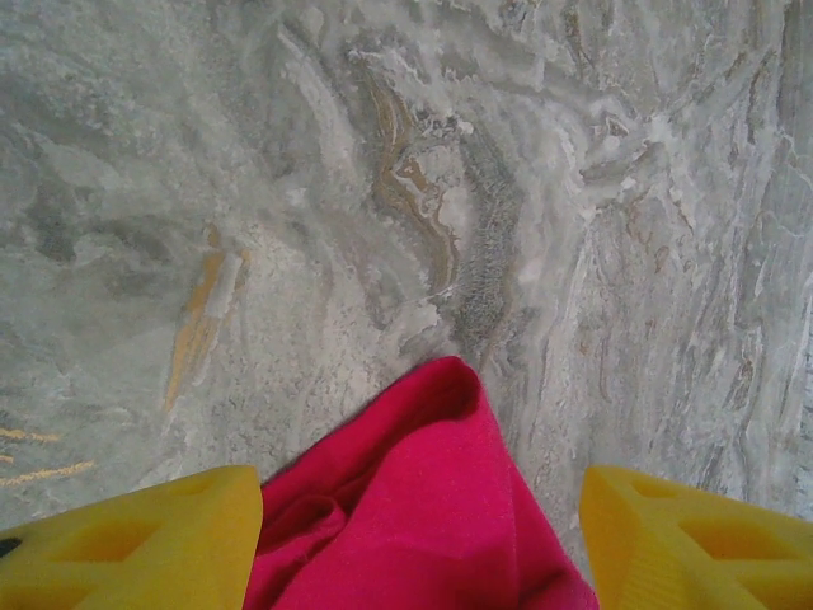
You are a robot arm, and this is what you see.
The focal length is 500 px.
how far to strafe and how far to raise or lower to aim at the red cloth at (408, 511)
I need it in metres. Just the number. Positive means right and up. [-0.004, -0.074]
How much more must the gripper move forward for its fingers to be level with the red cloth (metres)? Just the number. 0.062
